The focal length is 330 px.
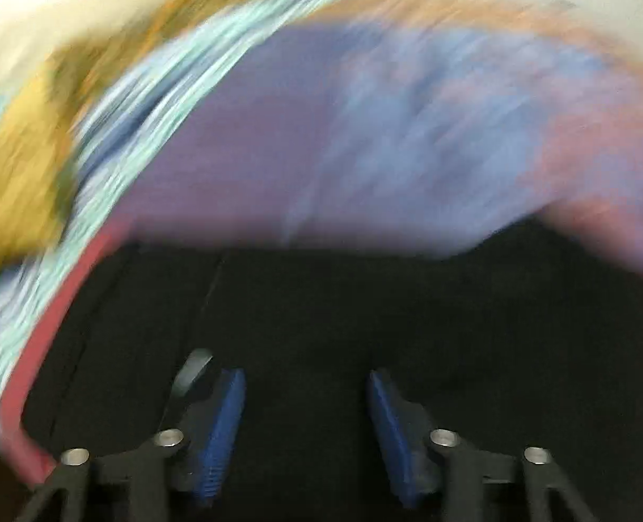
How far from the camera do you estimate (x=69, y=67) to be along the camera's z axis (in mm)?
356

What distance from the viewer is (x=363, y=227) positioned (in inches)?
8.52

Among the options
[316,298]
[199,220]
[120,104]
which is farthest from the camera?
[120,104]

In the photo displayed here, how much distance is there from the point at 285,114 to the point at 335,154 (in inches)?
3.94

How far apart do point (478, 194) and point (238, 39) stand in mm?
569

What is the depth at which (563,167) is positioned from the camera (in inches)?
8.96

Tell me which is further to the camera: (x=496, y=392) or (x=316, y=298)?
(x=316, y=298)

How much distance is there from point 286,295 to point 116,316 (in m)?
0.10

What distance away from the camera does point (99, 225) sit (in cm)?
27.1

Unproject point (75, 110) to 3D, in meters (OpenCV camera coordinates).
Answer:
(-0.375, -0.250, 0.363)

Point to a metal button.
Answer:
[195, 365]

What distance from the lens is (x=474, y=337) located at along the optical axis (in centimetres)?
13.9

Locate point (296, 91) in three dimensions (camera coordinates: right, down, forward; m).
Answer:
(-0.027, -0.204, 0.354)

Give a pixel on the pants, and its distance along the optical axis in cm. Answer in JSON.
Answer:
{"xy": [411, 312], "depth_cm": 14.9}

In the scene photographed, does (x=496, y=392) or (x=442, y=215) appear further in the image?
(x=442, y=215)

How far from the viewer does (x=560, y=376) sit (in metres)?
0.12

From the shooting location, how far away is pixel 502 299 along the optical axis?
0.15 m

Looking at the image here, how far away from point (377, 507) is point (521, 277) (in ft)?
0.46

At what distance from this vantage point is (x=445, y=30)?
49.5 centimetres
